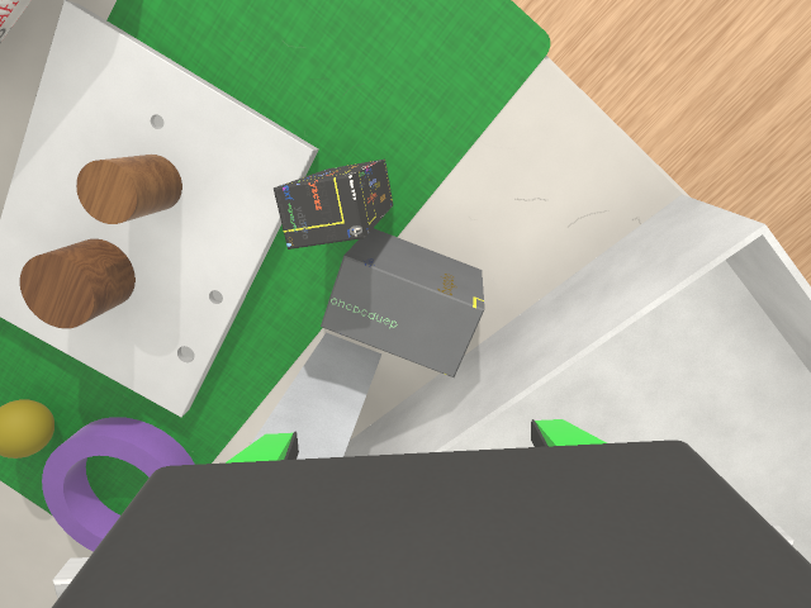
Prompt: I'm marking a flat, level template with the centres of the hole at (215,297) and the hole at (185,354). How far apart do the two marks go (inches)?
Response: 2

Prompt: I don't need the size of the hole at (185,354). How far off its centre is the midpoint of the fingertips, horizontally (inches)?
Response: 7

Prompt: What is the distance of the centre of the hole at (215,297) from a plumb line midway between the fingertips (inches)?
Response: 6

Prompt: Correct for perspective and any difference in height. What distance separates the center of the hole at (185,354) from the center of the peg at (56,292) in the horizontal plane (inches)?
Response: 3

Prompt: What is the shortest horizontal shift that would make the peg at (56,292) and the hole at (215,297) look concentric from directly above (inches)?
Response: 3

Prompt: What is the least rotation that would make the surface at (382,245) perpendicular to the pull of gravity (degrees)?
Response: 90

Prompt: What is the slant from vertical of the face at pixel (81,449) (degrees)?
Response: 90

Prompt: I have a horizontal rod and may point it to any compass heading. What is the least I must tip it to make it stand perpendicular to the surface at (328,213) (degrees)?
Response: 90

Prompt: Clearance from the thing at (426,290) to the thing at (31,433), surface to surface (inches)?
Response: 9

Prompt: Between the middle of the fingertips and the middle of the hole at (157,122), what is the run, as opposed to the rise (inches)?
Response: 7

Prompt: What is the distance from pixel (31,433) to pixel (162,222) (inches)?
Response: 7

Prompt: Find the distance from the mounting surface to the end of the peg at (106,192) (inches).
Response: 2

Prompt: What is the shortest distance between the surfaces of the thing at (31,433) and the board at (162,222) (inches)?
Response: 2

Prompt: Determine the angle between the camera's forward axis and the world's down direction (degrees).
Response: 20

